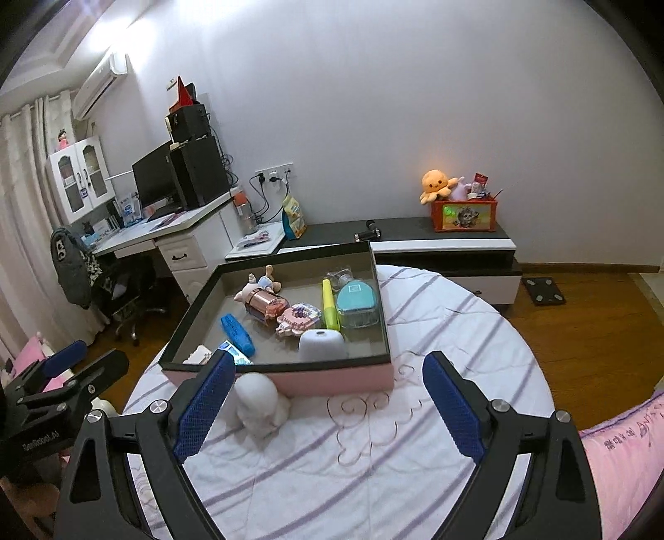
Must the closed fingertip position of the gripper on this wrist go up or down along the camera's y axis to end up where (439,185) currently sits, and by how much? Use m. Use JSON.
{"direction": "up", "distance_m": 0.494}

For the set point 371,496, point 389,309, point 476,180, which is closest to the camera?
point 371,496

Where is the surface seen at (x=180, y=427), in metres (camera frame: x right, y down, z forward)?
(-0.045, 0.044, 0.060)

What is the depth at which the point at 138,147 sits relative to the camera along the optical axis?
1.374 metres

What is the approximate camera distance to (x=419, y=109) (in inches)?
38.91

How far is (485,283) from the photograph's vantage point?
103.6 cm

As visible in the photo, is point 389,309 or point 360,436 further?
point 389,309

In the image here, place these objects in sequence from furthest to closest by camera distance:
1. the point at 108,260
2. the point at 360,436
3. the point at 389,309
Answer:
the point at 108,260
the point at 389,309
the point at 360,436

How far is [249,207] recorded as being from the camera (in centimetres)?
141.2

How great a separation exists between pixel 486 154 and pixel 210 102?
5.213 feet

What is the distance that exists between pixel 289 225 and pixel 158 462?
1339 mm

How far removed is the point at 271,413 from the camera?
21.4cm

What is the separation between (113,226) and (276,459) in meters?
2.607

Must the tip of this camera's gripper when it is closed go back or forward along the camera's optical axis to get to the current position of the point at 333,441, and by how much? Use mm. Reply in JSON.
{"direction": "forward", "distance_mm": 83}

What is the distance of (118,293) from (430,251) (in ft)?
6.416

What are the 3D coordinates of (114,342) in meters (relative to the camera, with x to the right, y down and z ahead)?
(-1.791, 0.487, 1.565)

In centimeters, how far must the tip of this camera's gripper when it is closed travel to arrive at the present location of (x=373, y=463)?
14.0

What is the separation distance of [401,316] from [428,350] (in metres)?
0.069

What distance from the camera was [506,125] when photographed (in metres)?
0.885

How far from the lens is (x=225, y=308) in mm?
422

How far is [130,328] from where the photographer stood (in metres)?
1.655

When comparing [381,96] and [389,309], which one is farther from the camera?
[381,96]

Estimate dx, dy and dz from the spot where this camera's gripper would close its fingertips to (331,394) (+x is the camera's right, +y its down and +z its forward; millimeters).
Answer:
(4, 78, 124)

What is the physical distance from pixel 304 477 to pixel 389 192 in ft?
4.396

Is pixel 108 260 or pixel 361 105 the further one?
pixel 108 260

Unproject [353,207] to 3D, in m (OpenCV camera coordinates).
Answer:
(0.148, -0.435, 1.384)

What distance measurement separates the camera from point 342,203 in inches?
54.48
